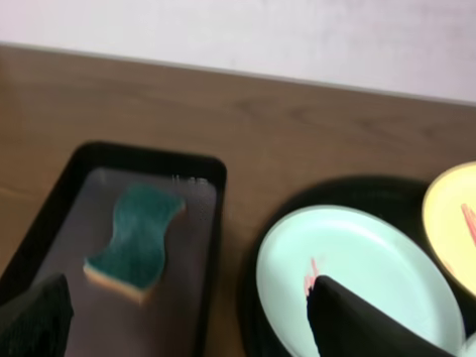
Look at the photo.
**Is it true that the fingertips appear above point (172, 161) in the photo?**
no

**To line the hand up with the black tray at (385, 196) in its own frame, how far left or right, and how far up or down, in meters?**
right: 0.242, down: 0.127

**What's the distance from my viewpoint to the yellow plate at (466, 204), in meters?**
0.371

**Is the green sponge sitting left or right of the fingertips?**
left

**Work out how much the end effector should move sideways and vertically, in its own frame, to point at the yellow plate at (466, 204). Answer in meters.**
right: 0.316, down: 0.120

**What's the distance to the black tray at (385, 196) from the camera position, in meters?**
0.403

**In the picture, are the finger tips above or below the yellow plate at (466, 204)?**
below

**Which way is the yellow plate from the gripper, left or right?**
right

